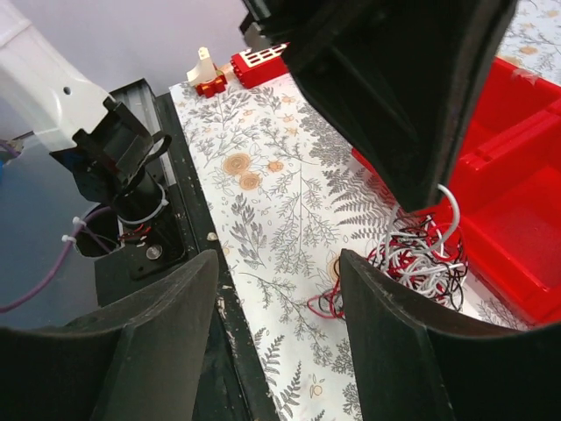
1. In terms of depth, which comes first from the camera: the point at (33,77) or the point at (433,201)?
point at (433,201)
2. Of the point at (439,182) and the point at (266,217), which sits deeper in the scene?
point at (266,217)
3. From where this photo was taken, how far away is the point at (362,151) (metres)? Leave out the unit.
0.144
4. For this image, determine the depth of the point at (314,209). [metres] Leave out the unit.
0.401
